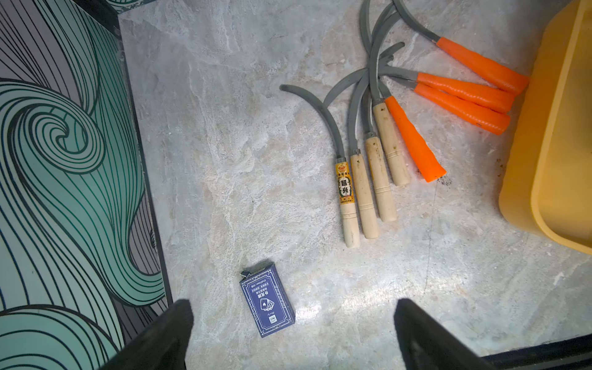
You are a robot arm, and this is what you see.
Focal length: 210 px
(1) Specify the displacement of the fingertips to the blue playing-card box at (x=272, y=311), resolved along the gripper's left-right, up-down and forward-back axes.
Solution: Left by 32 millimeters; down by 227 millimeters; forward by 152 millimeters
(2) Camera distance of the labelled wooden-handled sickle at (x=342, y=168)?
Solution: 334 millimeters
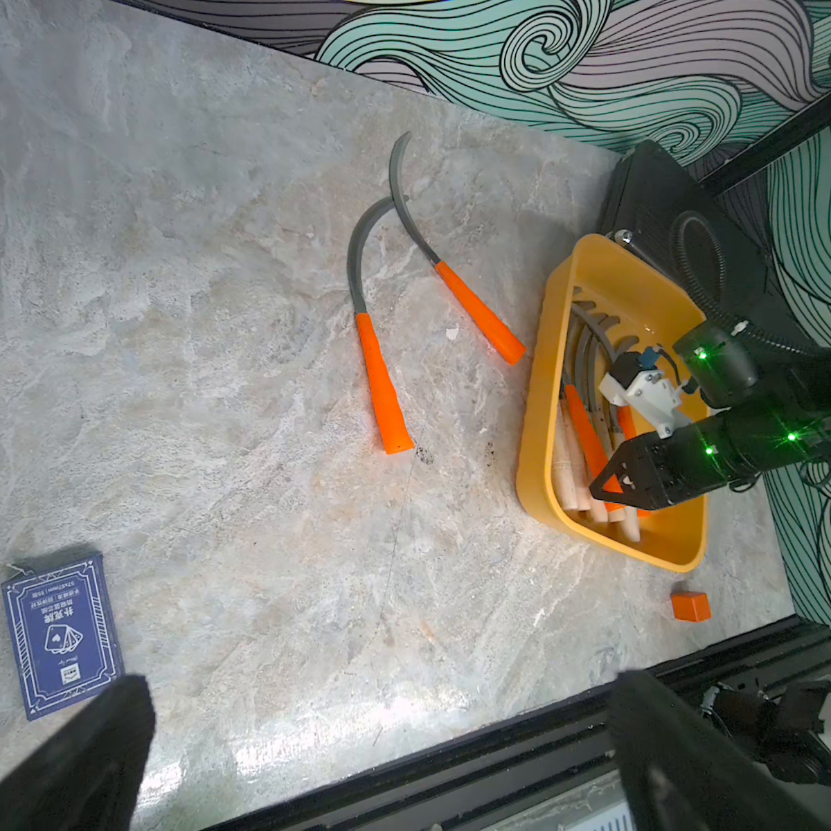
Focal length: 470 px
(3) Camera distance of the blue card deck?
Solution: 335 millimeters
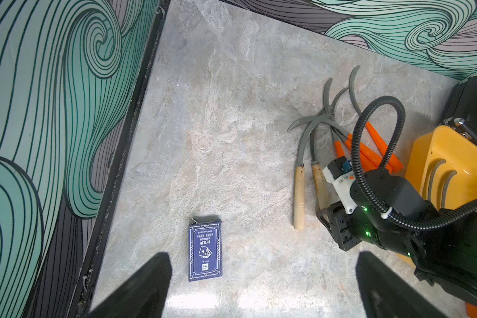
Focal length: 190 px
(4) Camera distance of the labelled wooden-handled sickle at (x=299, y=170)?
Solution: 438 millimeters
